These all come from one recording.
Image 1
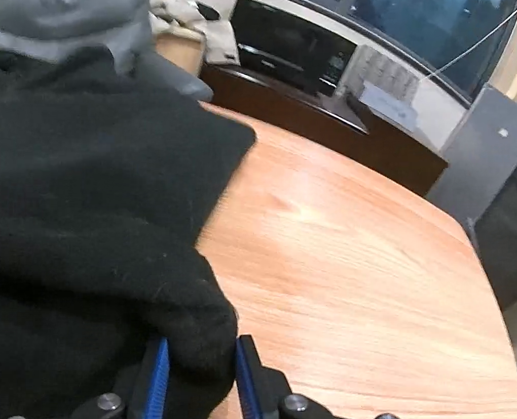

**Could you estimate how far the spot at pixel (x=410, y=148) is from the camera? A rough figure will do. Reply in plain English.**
The spot at pixel (x=410, y=148) lies at roughly 135 cm from the camera.

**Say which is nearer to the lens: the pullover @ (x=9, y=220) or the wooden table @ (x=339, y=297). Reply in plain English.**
In this photo, of the pullover @ (x=9, y=220) and the wooden table @ (x=339, y=297), the one closer to the camera is the pullover.

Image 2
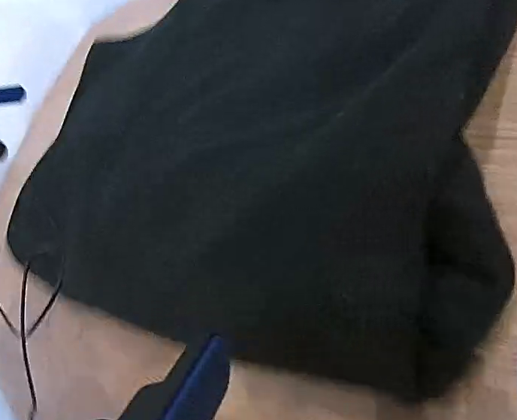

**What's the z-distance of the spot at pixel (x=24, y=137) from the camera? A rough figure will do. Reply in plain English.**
The spot at pixel (x=24, y=137) has a depth from the camera of 97 cm.

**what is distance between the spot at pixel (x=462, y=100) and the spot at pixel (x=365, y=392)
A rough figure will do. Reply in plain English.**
As the crow flies, the spot at pixel (x=462, y=100) to the spot at pixel (x=365, y=392) is 16 cm.

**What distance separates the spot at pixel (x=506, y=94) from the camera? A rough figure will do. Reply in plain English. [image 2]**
The distance between the camera and the spot at pixel (x=506, y=94) comes out to 23 cm.

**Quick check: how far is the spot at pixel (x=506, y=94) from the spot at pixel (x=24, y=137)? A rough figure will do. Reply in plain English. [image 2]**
The distance of the spot at pixel (x=506, y=94) from the spot at pixel (x=24, y=137) is about 101 cm.

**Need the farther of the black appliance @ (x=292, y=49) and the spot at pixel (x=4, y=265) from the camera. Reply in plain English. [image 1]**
Ranking the black appliance @ (x=292, y=49) and the spot at pixel (x=4, y=265) by depth, the farther comes out as the black appliance @ (x=292, y=49).

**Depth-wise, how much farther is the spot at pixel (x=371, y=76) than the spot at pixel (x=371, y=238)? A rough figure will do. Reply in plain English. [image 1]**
The additional distance from the camera to the spot at pixel (x=371, y=76), beyond the spot at pixel (x=371, y=238), is 114 cm.

